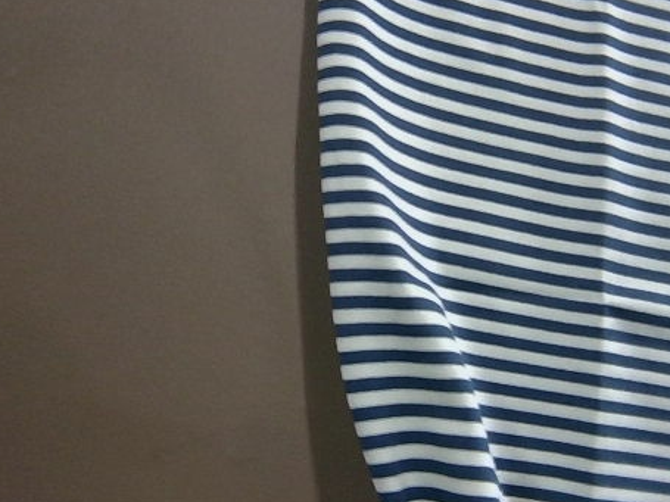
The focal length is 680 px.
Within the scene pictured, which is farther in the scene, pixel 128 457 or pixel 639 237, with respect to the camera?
pixel 639 237

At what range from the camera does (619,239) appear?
18.7 cm

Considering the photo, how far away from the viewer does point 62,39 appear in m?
0.172

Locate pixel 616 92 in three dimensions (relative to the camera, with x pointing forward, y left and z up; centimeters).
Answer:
(19.1, -8.0, 4.5)

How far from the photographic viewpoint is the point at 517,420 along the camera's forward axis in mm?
179

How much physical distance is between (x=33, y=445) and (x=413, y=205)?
109 millimetres

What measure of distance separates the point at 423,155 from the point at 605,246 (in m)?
0.056

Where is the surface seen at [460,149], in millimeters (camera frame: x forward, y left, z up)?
(183, -34, 27)

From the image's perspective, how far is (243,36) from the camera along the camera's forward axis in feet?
0.584

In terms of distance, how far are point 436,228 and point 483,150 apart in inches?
1.01

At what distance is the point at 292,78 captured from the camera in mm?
179

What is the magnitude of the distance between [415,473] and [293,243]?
0.063 m

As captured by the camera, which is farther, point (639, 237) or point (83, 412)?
point (639, 237)

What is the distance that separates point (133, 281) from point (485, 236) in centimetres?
9.1

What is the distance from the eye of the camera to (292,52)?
17.9 cm

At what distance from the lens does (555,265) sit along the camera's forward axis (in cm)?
18.4

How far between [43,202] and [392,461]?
10.5cm

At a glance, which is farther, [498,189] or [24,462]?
[498,189]

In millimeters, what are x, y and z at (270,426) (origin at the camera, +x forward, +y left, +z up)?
(171, 16, -43)

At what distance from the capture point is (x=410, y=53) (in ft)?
0.605

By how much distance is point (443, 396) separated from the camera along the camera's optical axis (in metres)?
0.165
